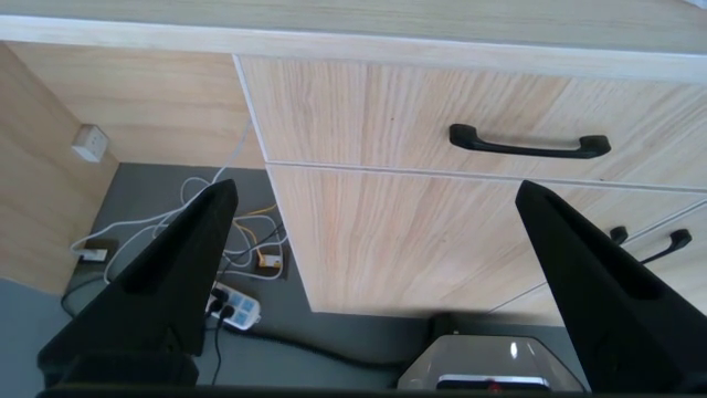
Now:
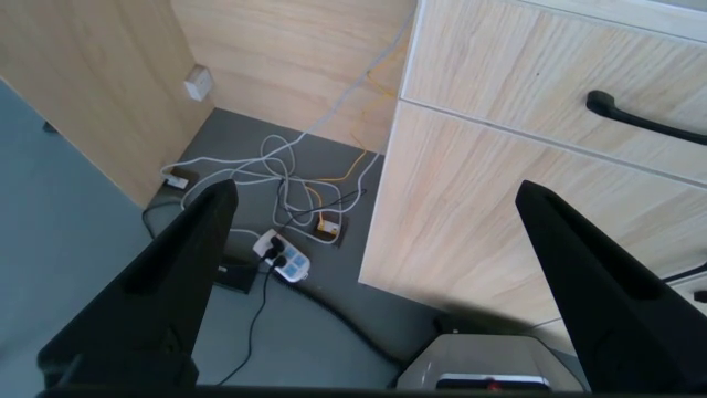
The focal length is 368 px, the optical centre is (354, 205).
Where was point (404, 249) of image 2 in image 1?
[341, 280]
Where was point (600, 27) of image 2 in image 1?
[432, 70]
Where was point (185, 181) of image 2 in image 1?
[103, 252]
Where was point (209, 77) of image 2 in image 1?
[101, 134]
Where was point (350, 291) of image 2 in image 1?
[307, 321]
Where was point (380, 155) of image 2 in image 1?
hidden
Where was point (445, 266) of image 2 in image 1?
[387, 285]
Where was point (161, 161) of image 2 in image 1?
[69, 239]
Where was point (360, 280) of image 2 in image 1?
[313, 310]
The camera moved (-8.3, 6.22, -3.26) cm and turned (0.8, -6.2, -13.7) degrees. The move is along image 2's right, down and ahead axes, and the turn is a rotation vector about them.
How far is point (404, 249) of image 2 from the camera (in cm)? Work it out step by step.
Same point in image 1: (341, 280)
Lens distortion: small
With the camera's turn undone = (341, 280) rotated by (-0.8, 6.2, 13.7) degrees = (362, 285)
Shift in x = 362 − 404 = -42 px
Pixels from centre = 362 − 354 = 8 px
Depth = (focal length × move right − pixels from centre × move ahead) / shift = (368 × (-8.3) − 8 × (-3.26)) / (-42) = (-3054.4 − (-26.08)) / (-42) = -3028.32 / (-42) = 72.1 cm
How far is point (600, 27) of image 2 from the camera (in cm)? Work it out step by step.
Same point in image 1: (432, 70)
Lens distortion: small
With the camera's turn undone = (432, 70) rotated by (-0.8, 6.2, 13.7) degrees = (504, 99)
Shift in x = 504 − 600 = -96 px
Pixels from centre = 504 − 354 = 150 px
Depth = (focal length × move right − pixels from centre × move ahead) / shift = (368 × (-8.3) − 150 × (-3.26)) / (-96) = (-3054.4 − (-489)) / (-96) = -2565.4 / (-96) = 26.7 cm
